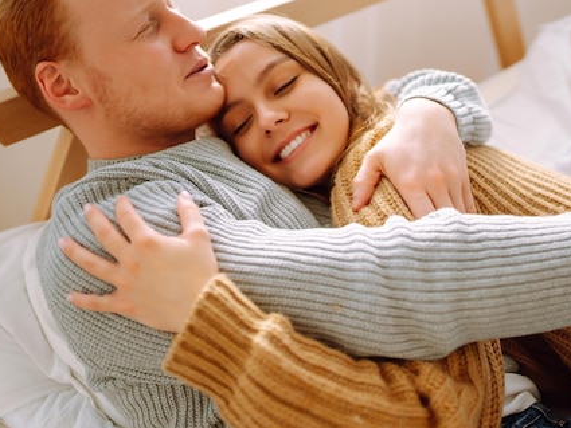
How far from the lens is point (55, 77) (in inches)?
40.7

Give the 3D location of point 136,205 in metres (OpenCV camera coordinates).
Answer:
(-0.18, -0.01, 0.91)

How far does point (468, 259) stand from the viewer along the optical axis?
0.81 meters

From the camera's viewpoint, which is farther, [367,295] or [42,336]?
[42,336]

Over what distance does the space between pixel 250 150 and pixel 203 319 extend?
427 millimetres

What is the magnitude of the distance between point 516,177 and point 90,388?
69 centimetres

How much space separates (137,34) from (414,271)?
526mm

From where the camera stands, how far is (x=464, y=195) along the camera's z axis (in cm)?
101

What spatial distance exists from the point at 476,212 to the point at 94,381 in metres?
0.57

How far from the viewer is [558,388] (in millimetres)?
1102

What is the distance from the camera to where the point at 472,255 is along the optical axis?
0.81 meters

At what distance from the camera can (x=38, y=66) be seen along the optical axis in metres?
1.02

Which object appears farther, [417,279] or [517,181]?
[517,181]

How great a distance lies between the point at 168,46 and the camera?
41.8 inches

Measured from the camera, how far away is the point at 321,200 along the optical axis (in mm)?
1155

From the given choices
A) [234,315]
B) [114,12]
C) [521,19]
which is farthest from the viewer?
[521,19]

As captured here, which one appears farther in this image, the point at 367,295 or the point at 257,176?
the point at 257,176

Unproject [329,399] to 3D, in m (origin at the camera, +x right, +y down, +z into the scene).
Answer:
(0.05, 0.19, 0.74)

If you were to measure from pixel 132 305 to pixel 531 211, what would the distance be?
0.57 m

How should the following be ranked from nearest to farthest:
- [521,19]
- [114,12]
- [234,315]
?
[234,315], [114,12], [521,19]

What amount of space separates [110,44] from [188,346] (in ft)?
1.54

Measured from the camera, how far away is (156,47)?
3.42 feet

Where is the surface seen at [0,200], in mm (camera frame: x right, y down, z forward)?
(-561, -27, 1472)
